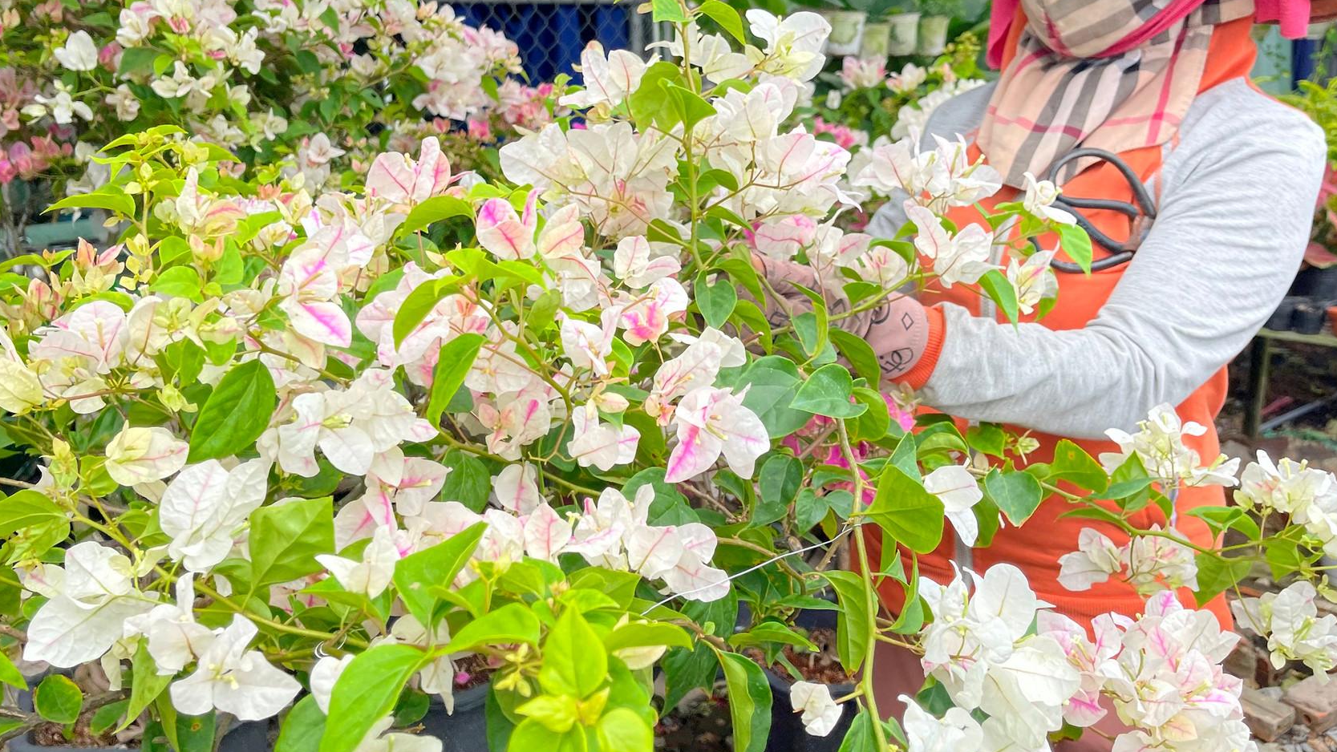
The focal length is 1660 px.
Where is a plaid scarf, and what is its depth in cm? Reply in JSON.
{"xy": [1104, 82], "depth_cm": 150.7}
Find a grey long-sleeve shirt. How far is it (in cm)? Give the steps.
Position in the image: (1160, 287)
Edge pixels: (960, 416), (1324, 136)
Size in the image = √((1324 − 960)² + (416 − 136)²) = 459 px
Physical size ≈ 37.4 cm
Distance from the camera = focal length × physical size / size in the image = 1660 × 37.4 / 459 = 135.3 cm
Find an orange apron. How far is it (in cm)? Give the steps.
Position in the image: (1075, 314)
Edge pixels: (1051, 601), (1227, 24)
Size in the image = √((1227 − 1051)² + (601 − 24)²) = 603 px
Physical size ≈ 53.5 cm
Distance from the camera = focal length × physical size / size in the image = 1660 × 53.5 / 603 = 147.3 cm
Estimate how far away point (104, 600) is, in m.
0.873
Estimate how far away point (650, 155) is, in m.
1.043
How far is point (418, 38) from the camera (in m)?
2.107
